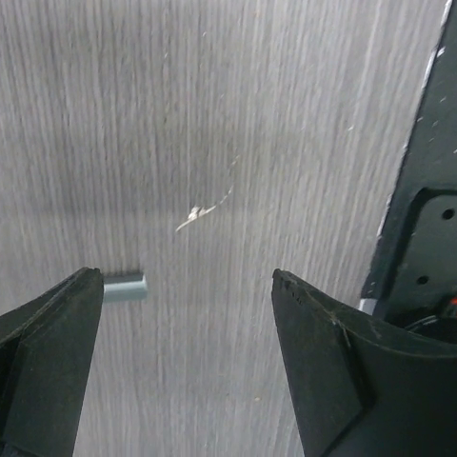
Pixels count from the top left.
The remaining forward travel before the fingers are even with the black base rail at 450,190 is 56 mm.
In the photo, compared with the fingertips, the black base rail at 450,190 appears higher.
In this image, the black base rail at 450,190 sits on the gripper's right.
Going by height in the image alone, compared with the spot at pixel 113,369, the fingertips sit higher.
